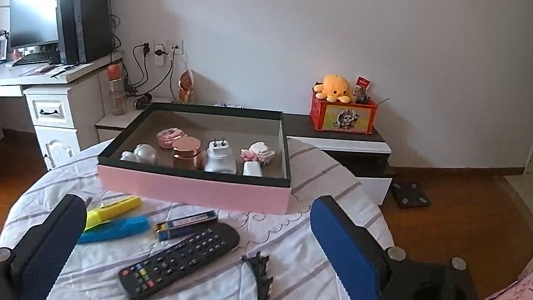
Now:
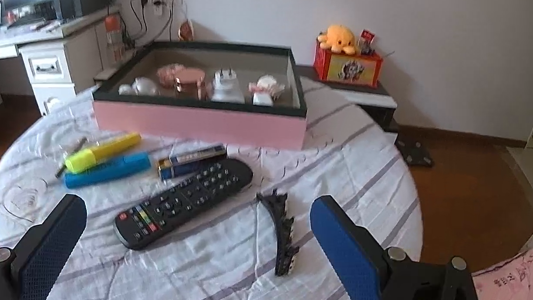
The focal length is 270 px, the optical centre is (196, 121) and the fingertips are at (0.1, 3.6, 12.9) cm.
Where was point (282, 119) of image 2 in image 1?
[269, 188]
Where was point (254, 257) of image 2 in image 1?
out of view
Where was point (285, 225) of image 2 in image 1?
[265, 284]
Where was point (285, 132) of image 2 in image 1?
[271, 199]
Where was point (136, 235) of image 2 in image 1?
[136, 289]
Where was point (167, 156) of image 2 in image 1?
[164, 219]
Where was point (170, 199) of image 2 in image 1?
[166, 259]
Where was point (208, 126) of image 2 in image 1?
[201, 193]
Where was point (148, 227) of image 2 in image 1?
[147, 283]
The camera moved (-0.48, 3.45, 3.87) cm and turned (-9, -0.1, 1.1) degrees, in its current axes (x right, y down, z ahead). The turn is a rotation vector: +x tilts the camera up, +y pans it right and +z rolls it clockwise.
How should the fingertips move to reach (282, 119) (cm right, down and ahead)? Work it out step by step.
Same point in image 1: (269, 188)
Lens distortion: too large to triangulate
Estimated depth: about 29.6 cm
Right of the camera: about 9.9 cm
Down from the camera: about -0.3 cm
Offset = (right, down, depth) - fingertips = (9.9, -0.3, 29.6) - (0.1, 3.6, 12.9) = (9.8, -3.9, 16.7) cm
Is that point where the fingertips would close? no
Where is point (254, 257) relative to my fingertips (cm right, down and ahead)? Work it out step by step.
Same point in image 1: out of view, so can't triangulate
Estimated depth: about 19.7 cm
Right of the camera: about 4.8 cm
Down from the camera: about 11.2 cm
Offset = (right, down, depth) - fingertips = (4.8, 11.2, 19.7) - (0.1, 3.6, 12.9) = (4.7, 7.6, 6.8) cm
Is that point where the fingertips would close? no
